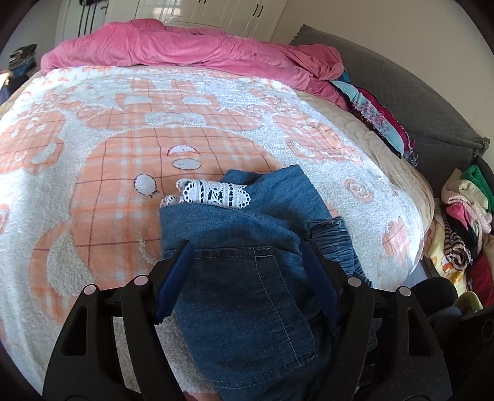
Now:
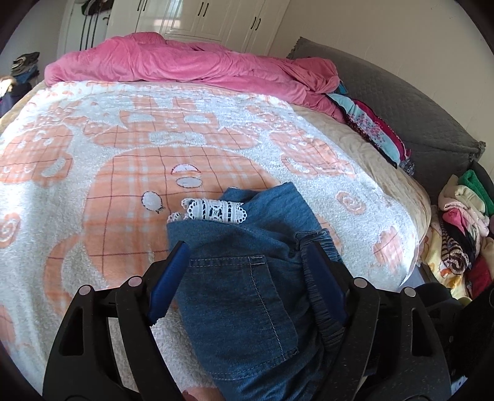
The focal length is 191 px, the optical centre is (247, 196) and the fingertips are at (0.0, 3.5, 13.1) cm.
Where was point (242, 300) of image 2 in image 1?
[246, 297]
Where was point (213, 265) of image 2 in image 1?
[212, 257]
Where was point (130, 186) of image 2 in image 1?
[122, 168]
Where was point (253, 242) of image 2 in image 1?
[258, 230]
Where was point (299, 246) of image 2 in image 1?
[311, 236]
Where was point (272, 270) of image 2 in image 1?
[281, 263]
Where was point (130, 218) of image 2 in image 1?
[120, 203]
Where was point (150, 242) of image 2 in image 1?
[141, 230]
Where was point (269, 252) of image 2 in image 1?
[277, 243]
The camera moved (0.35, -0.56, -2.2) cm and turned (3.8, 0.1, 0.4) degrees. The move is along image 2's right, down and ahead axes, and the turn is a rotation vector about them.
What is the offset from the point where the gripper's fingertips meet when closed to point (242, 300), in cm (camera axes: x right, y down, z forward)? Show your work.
Match in image 1: (246, 297)
Lens distortion: too large to triangulate
Depth ≈ 12.1 cm
Right of the camera ≈ -0.4 cm
Down from the camera ≈ 7.4 cm
From the fingertips = (right, down, depth) - fingertips = (-0.4, 7.4, 12.1) - (0.0, 3.5, 13.1) = (-0.4, 3.9, -1.0) cm
Between the fingers? no
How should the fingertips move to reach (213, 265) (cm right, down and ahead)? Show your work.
Match in image 1: (212, 257)
Lens distortion: small
With the camera's turn undone = (212, 257) rotated by (-3.8, -0.1, -0.4) degrees = (211, 272)
Disparity in y = 272 - 265 = 7 px, too small to triangulate
Depth ≈ 13.9 cm
Right of the camera ≈ -2.6 cm
Down from the camera ≈ 5.3 cm
From the fingertips = (right, down, depth) - fingertips = (-2.6, 5.3, 13.9) - (0.0, 3.5, 13.1) = (-2.6, 1.8, 0.8) cm
Between the fingers? no
